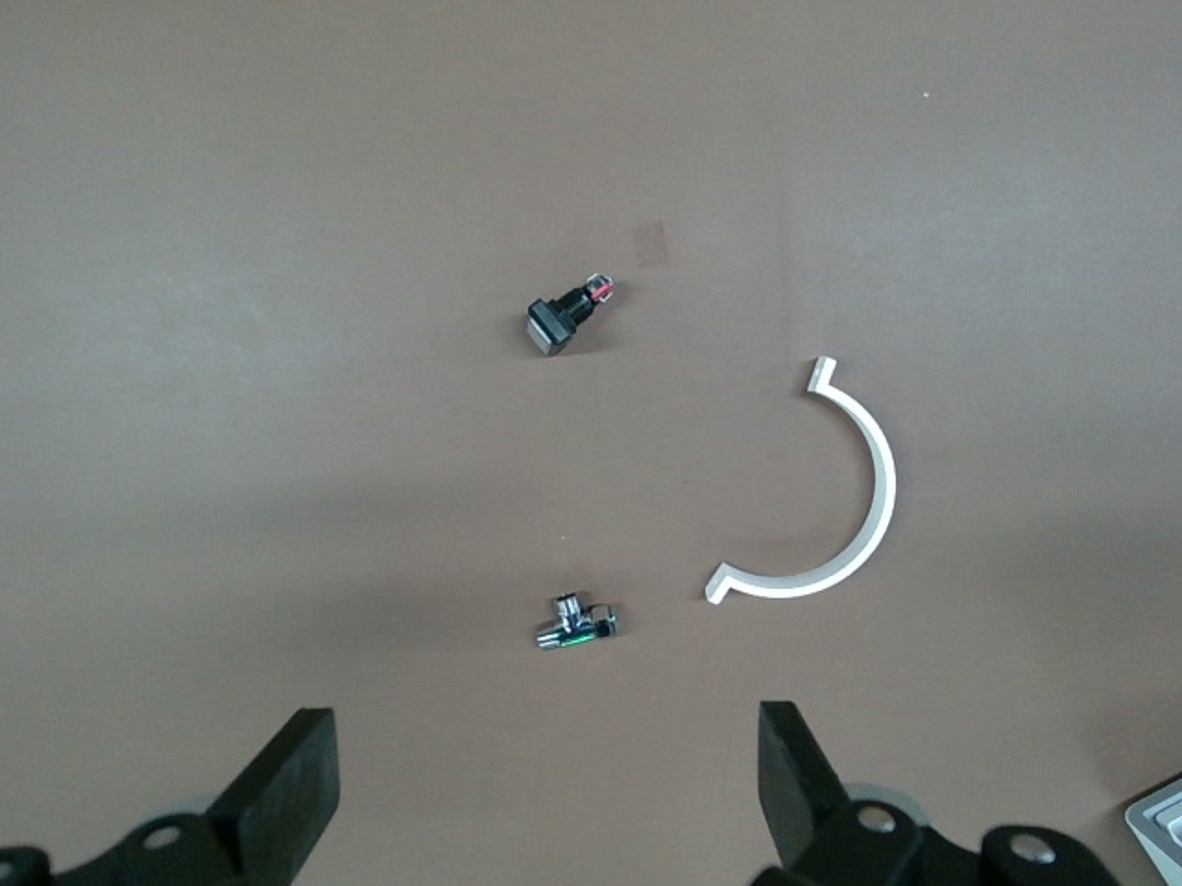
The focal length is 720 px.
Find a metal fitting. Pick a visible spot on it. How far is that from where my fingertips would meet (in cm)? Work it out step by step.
Where the fingertips would meet: pixel (551, 721), depth ≈ 16.4 cm
Metal fitting: pixel (593, 622), depth ≈ 53.8 cm
Ahead = object depth - fingertip depth = 53.8 - 16.4 = 37.4 cm
Right of the fingertips ≈ 0.8 cm
Down from the fingertips ≈ 6.7 cm
Total distance = sqrt(ahead^2 + right^2 + down^2) = sqrt(37.4^2 + 0.8^2 + 6.7^2) = 38.0 cm
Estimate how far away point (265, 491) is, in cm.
55.1
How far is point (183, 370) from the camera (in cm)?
54.2
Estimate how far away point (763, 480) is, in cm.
53.2
